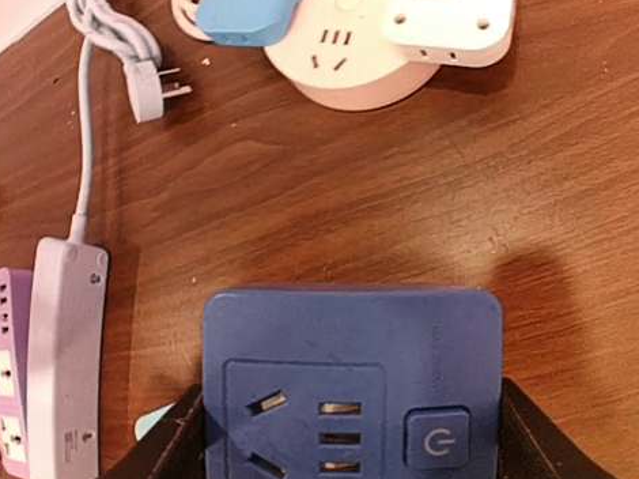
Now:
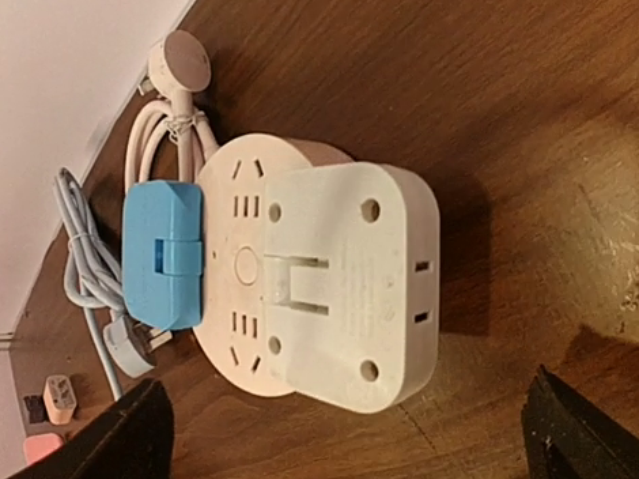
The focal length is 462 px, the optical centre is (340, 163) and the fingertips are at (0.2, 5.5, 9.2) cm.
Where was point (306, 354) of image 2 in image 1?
[430, 20]
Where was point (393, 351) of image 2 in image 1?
[501, 15]
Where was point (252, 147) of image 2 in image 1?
out of view
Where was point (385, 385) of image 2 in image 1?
[493, 32]
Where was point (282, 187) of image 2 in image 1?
out of view
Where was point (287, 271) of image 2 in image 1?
out of view
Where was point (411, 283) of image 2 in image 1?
out of view
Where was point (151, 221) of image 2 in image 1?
out of view
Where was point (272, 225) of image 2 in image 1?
out of view
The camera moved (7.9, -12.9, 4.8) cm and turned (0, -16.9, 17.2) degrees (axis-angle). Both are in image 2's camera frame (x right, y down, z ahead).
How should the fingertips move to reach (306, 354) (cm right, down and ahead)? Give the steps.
Match in image 1: (430, 20)
Lens distortion: small
Without the rotation = (430, 20) rotated by (0, 16.9, -17.2) degrees = (529, -37)
Shift in y = -37 - 354 = -391 px
Pixels from centre = -37 - 163 = -200 px
Depth = (focal length · move down - pixels from centre · move ahead) / shift = (462 · (-12.9) - (-200) · 4.8) / (-391) = (-5959.8 - (-960)) / (-391) = -4999.8 / (-391) = 12.8 cm
Right of the camera ≈ -1.0 cm
Down from the camera ≈ 5.6 cm
Offset = (right, down, depth) - fingertips = (-1.0, 5.6, 12.8) - (0.2, 5.5, 9.2) = (-1.2, 0.1, 3.6) cm
Between the fingers? no
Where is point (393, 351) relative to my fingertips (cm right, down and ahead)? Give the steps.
Match in image 1: (501, 15)
Lens distortion: too large to triangulate
Estimated depth ≈ 10.2 cm
Right of the camera ≈ 1.2 cm
Down from the camera ≈ 4.4 cm
Offset = (right, down, depth) - fingertips = (1.2, 4.4, 10.2) - (0.2, 5.5, 9.2) = (1.0, -1.1, 1.0) cm
Between the fingers? maybe
